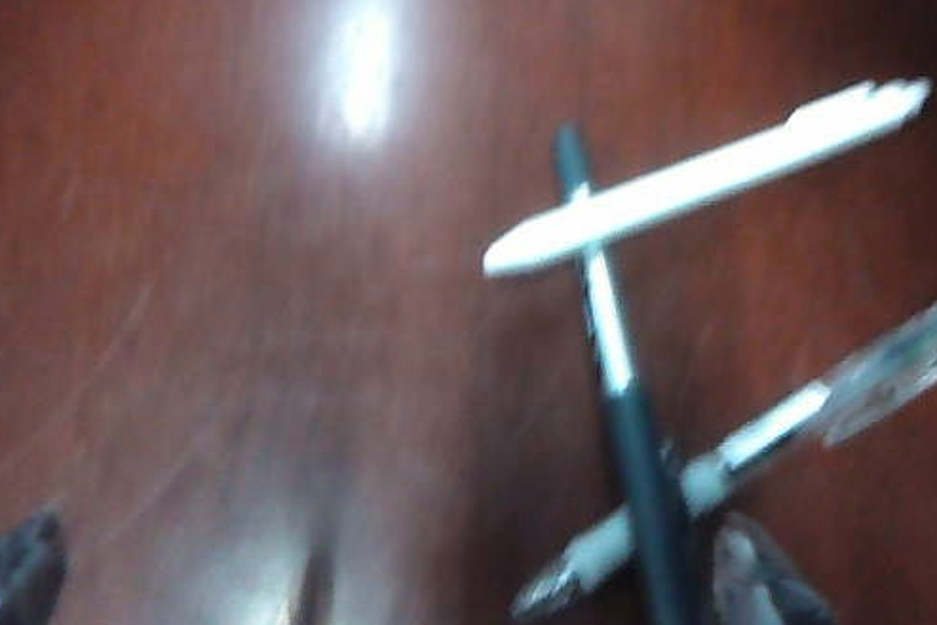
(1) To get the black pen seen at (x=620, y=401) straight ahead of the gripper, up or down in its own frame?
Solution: down
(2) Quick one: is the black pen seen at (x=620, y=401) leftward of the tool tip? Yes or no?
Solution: no
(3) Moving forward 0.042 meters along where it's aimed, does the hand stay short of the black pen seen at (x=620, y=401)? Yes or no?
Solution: yes
